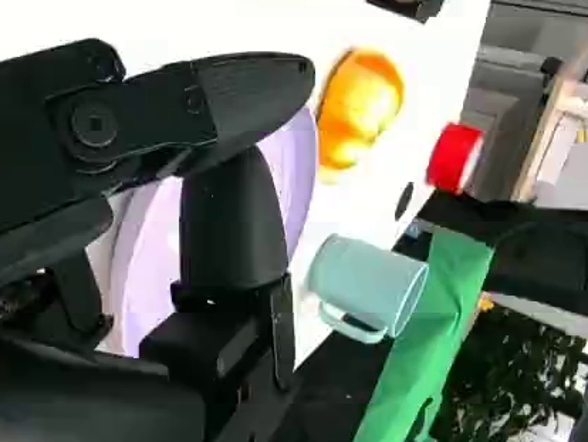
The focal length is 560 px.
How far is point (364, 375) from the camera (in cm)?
98.5
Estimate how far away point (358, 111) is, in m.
0.402
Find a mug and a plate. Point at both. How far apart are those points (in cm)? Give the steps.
Mug: at (367, 289), depth ≈ 52.3 cm
Plate: at (131, 269), depth ≈ 27.5 cm
Offset in the image plane ≈ 18.5 cm
Depth offset = 52.3 - 27.5 = 24.8 cm
Total distance = sqrt(offset in the image plane^2 + depth offset^2) = sqrt(18.5^2 + 24.8^2) = 30.9 cm
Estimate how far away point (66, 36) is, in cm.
20.9
